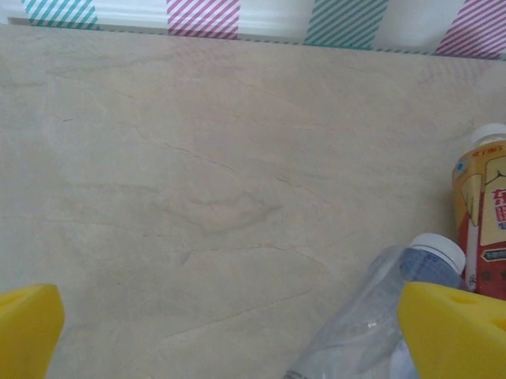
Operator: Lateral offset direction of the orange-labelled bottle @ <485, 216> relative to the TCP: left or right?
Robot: right
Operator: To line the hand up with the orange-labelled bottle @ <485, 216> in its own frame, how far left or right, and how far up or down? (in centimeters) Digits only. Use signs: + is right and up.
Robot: (16.5, -4.5)
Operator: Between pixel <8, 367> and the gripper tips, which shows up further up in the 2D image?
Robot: the gripper tips
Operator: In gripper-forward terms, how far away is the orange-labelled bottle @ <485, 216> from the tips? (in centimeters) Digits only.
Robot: 11.1
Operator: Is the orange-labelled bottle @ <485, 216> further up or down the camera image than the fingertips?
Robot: up
